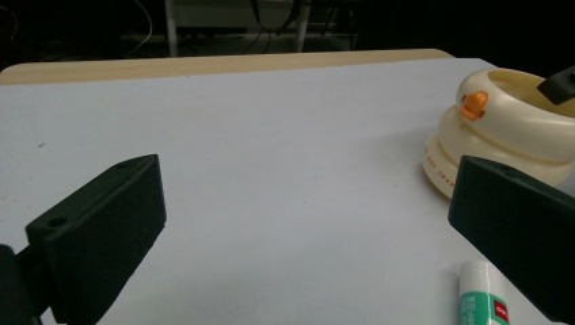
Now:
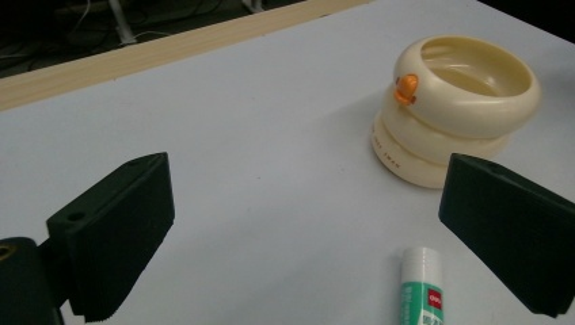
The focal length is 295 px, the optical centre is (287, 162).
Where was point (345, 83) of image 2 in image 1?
[395, 113]
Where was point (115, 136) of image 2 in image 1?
[180, 118]
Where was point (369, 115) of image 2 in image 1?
[419, 143]
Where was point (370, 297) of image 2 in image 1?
[425, 304]
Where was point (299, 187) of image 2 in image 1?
[351, 191]
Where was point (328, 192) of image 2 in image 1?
[380, 201]
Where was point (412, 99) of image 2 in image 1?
[480, 113]
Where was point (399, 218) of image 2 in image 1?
[452, 236]
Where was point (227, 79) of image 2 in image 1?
[286, 92]
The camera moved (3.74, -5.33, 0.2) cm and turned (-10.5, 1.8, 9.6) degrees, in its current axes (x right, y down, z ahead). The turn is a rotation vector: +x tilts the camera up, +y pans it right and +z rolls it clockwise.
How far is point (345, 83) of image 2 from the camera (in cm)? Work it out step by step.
In image 1: (395, 113)
Lens distortion: small
Corrected for the turn = (395, 113) rotated by (10.5, -1.8, -9.6) degrees = (375, 38)
Disparity in y = 38 - 83 = -45 px
Pixels from centre = 38 - 162 = -124 px
Depth = (focal length * move down - pixels from centre * move ahead) / disparity = (295 * (-5.33) - (-124) * 0.2) / (-45) = (-1572.35 - (-24.8)) / (-45) = -1547.55 / (-45) = 34.4 cm
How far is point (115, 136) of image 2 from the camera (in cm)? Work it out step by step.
In image 1: (180, 118)
Lens distortion: small
Corrected for the turn = (180, 118) rotated by (10.5, -1.8, -9.6) degrees = (154, 81)
Disparity in y = 81 - 136 = -55 px
Pixels from centre = 81 - 162 = -81 px
Depth = (focal length * move down - pixels from centre * move ahead) / disparity = (295 * (-5.33) - (-81) * 0.2) / (-55) = (-1572.35 - (-16.2)) / (-55) = -1556.15 / (-55) = 28.3 cm
